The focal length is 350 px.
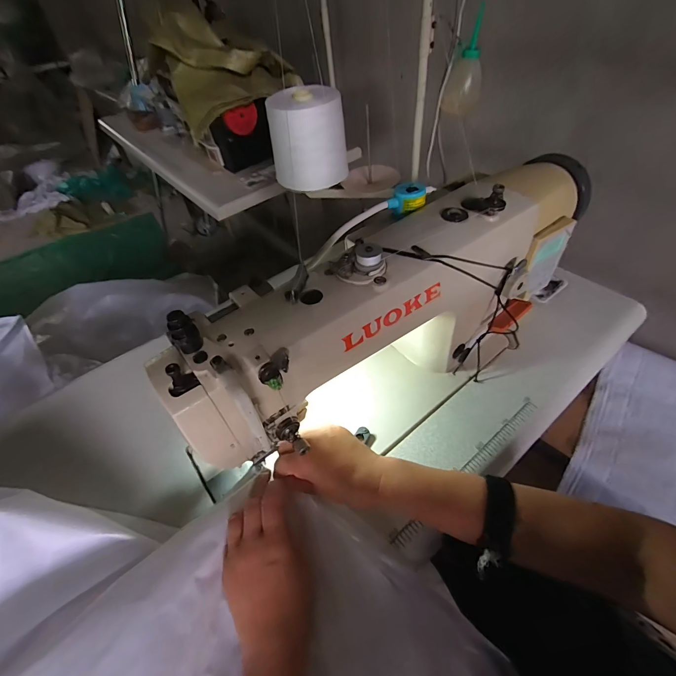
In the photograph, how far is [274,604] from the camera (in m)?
0.31

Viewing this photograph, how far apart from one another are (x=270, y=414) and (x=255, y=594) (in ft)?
0.53

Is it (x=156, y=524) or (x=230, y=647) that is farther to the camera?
(x=156, y=524)

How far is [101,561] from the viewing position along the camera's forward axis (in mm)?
356

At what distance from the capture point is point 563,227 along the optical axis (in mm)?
463

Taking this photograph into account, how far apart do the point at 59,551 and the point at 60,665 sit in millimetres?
109

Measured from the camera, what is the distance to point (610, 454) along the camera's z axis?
0.63 metres

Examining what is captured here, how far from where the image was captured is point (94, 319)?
138.9 centimetres

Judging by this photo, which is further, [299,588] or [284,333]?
[299,588]

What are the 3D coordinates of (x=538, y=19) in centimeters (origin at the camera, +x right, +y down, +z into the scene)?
(42.4, -67.4, 74.1)

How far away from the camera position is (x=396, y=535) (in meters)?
0.38

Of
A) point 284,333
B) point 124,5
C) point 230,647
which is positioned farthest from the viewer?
point 124,5

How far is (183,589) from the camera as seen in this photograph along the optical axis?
32.0 cm

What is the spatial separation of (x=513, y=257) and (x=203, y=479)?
0.48m

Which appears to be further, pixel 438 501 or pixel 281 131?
pixel 281 131

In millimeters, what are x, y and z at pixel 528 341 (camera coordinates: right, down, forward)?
(299, 5, 547)

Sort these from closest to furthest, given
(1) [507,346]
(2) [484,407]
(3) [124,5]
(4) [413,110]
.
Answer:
(2) [484,407] → (1) [507,346] → (4) [413,110] → (3) [124,5]

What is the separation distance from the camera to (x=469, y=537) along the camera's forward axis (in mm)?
324

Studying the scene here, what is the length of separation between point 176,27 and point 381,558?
132.2 centimetres

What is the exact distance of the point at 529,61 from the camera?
77.9cm

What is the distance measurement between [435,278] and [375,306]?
7.8cm

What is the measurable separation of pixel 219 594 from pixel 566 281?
715 millimetres

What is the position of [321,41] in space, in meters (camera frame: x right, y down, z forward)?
(-0.048, -0.856, 1.009)
